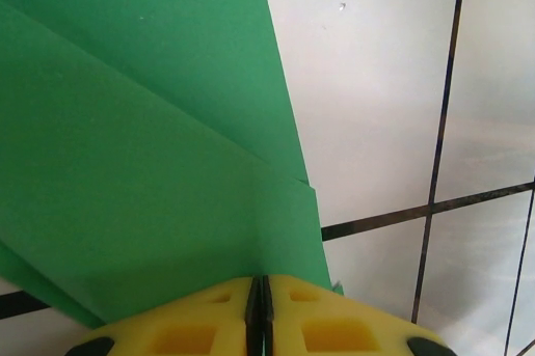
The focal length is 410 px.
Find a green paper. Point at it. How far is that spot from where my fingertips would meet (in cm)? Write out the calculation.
Where the fingertips would meet: at (259, 293), depth ~ 9.4 cm
Green paper: at (129, 203), depth ~ 7.1 cm
Forward = object depth - fingertip depth = 7.1 - 9.4 = -2.3 cm
Right of the fingertips ~ -2.3 cm
Down from the fingertips ~ -2.4 cm
Straight-line distance = sqrt(forward**2 + right**2 + down**2) = sqrt((-2.3)**2 + (-2.3)**2 + (-2.4)**2) = 4.0 cm
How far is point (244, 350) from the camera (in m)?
0.063
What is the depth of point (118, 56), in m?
0.067
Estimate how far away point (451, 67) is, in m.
0.134
